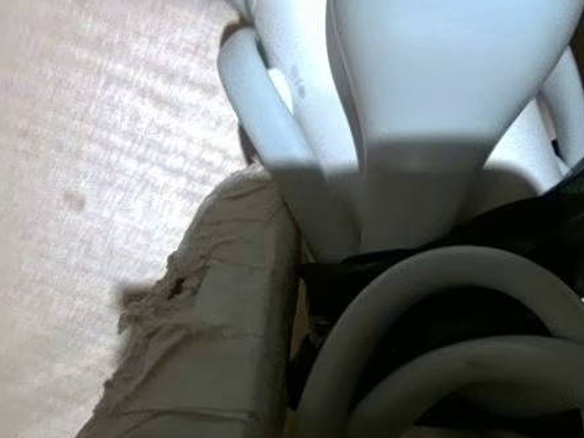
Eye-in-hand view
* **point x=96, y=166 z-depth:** 41.0 cm
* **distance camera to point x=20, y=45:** 41.1 cm
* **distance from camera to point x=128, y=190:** 41.0 cm
